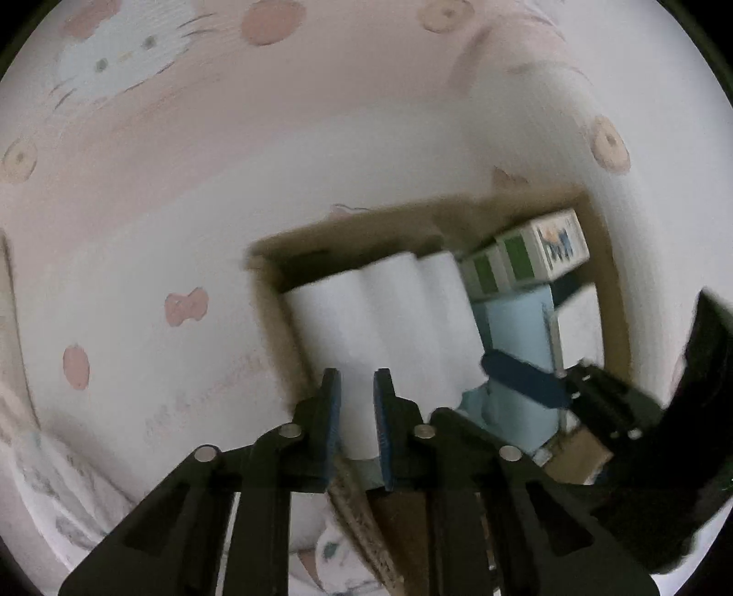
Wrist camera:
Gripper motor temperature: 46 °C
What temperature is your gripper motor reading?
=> 46 °C
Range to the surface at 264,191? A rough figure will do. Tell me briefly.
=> Roughly 0.28 m.
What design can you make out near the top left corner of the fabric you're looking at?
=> It shows a white cat-like face with whiskers.
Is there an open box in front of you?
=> Yes, there is an open cardboard box in view.
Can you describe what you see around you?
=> I'm looking down at an open cardboard box holding white rounded items, small white-and-green boxes and something light blue. It rests on pale fabric with pinkish designs, and dark gripper parts reach in from the bottom and right of my view.
